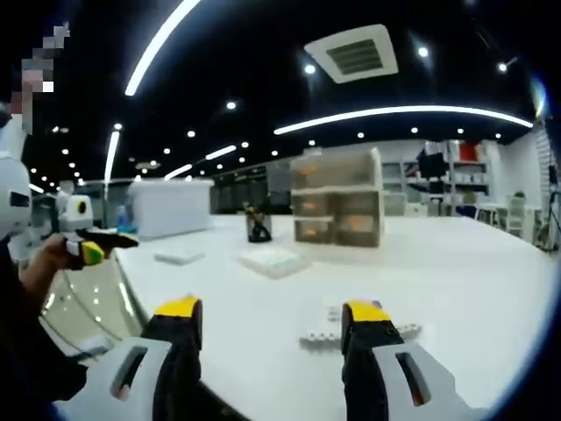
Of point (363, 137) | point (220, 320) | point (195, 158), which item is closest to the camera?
point (220, 320)

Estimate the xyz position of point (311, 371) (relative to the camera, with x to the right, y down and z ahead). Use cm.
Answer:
(2.7, 11.7, 10.2)

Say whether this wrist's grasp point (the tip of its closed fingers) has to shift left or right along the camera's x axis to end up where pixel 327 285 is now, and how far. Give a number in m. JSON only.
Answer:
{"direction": "right", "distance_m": 0.064}

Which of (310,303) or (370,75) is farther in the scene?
(370,75)

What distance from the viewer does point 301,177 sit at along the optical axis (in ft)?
1.53

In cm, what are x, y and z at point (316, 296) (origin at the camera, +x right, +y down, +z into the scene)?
(5.3, 10.3, 22.1)

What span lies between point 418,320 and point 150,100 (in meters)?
3.95

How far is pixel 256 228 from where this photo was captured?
0.56 m

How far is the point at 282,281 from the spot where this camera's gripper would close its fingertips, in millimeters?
160

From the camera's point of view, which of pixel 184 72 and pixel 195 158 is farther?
pixel 195 158

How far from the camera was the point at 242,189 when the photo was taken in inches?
229.49

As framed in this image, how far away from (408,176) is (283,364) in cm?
523.7

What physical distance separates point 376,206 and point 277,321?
0.32 metres

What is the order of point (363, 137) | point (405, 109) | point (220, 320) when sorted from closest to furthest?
point (220, 320), point (405, 109), point (363, 137)

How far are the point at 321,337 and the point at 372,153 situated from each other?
14.74 inches

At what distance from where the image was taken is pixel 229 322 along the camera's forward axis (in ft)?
0.57

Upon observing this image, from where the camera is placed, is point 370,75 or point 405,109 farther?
point 405,109

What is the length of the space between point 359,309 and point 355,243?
34.0cm

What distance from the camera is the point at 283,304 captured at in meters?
0.21

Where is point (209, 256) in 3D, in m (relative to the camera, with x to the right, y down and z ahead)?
(-0.161, 0.098, 0.431)

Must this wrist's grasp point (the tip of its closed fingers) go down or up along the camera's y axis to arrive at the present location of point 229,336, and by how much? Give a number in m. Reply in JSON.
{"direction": "down", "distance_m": 0.061}

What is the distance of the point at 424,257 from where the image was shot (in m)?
0.28

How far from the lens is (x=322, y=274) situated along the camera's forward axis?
0.962ft

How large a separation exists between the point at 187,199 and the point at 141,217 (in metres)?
0.23

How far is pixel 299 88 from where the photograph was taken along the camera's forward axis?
104.29 inches

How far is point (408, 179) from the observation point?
3.83 metres

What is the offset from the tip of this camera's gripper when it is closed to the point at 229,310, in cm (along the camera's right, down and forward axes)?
(-6.7, 5.7, 7.2)
